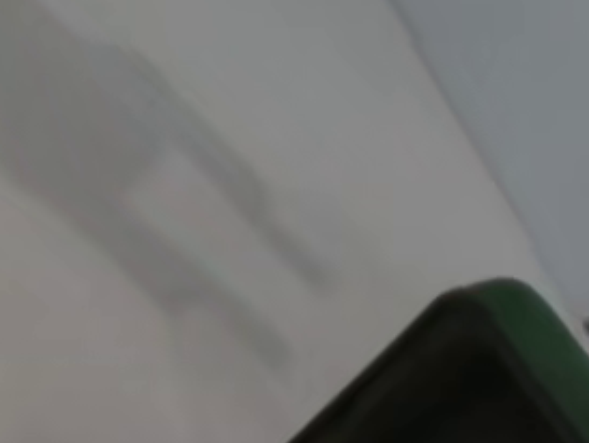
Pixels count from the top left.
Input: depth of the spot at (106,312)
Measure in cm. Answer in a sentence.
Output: Its depth is about 27.7 cm.
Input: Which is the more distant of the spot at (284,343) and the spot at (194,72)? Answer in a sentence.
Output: My answer is the spot at (194,72).
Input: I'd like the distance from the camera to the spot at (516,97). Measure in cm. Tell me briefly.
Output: Depth: 54.4 cm.
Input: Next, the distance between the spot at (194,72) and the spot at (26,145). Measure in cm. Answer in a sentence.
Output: It comes to 10.8 cm.
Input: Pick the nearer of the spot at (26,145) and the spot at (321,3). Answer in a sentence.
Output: The spot at (26,145) is closer.
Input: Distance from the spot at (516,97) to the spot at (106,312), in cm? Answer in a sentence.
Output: I get 30.6 cm.
